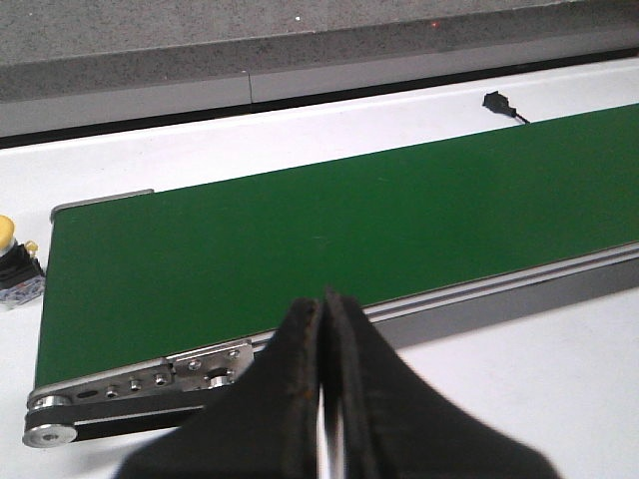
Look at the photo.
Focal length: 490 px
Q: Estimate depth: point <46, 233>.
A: 0.463 metres
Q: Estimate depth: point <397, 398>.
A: 0.073 metres
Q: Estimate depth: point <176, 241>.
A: 0.365 metres
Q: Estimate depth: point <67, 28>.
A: 0.525 metres
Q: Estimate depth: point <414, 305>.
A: 0.338 metres
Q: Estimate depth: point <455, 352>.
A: 0.379 metres
